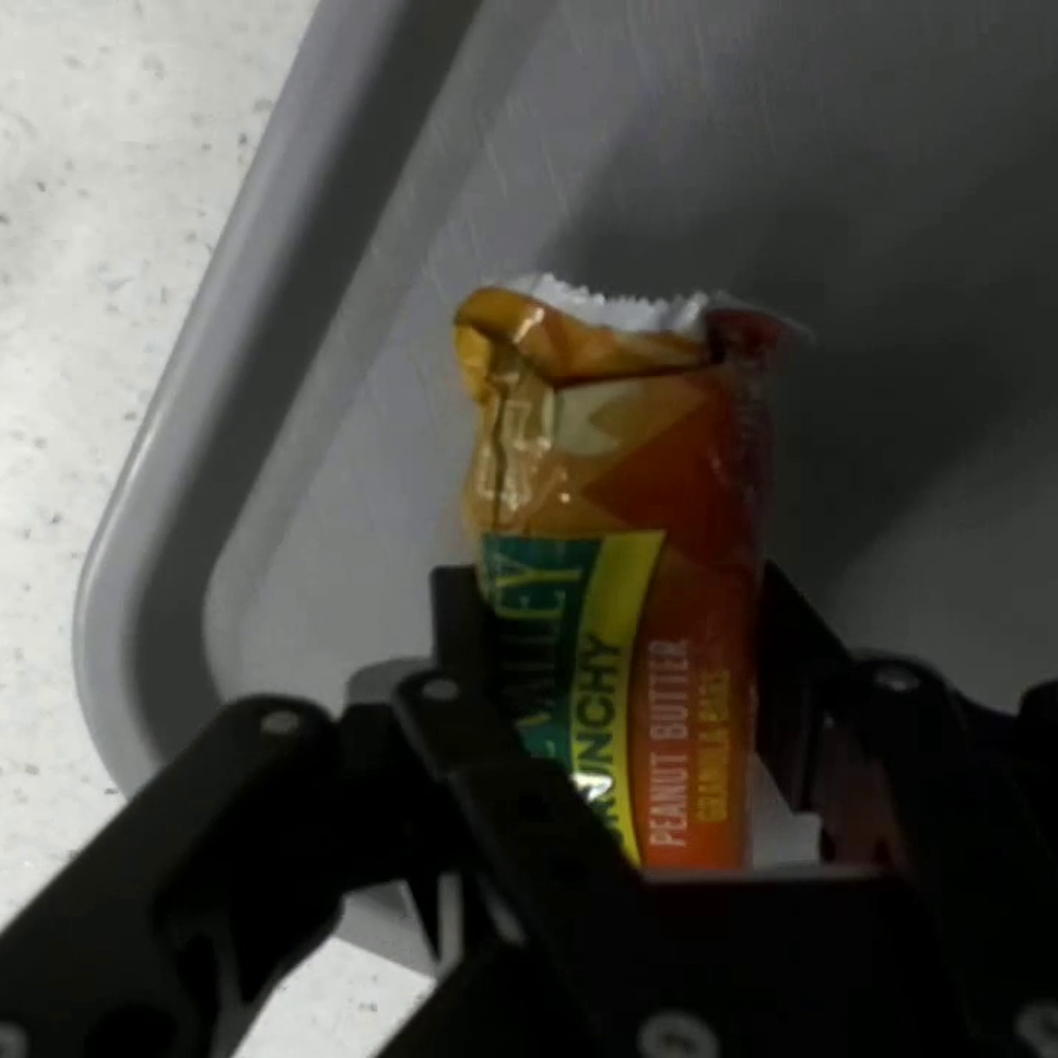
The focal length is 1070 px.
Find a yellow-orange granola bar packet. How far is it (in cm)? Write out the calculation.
Pixel: (622, 456)
Opposite edges: (477, 570), (757, 589)
Span in the image = sqrt((757 - 477)^2 + (589 - 570)^2) = 281 px
True span ≈ 3.8 cm
Distance from the camera = focal length * true span / span in the image = 1070 * 3.8 / 281 = 14.5 cm
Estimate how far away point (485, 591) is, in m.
0.15
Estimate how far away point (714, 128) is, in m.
0.17
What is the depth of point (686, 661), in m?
0.14
